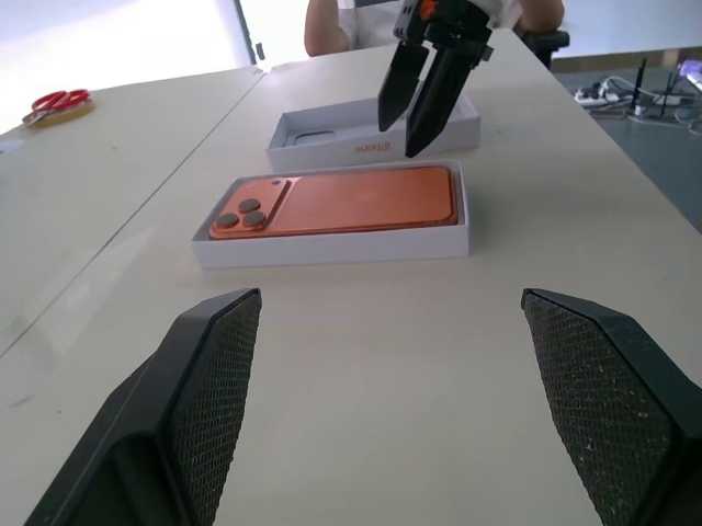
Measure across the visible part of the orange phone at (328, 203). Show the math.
Actual size ≈ 16.0 cm
Edge pixels: (221, 210), (453, 195)
Size in the image = √((453 − 221)² + (210 − 195)²) = 232 px
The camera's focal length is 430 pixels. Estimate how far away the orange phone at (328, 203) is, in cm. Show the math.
Distance from the camera = focal length × actual size ÷ size in the image = 430 × 16.0 ÷ 232 = 29.7 cm
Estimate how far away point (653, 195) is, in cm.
27.3
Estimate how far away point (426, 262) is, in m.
0.258
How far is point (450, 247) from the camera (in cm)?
25.3
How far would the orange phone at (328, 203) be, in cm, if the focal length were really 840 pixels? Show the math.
Distance from the camera = focal length × actual size ÷ size in the image = 840 × 16.0 ÷ 232 = 57.9 cm
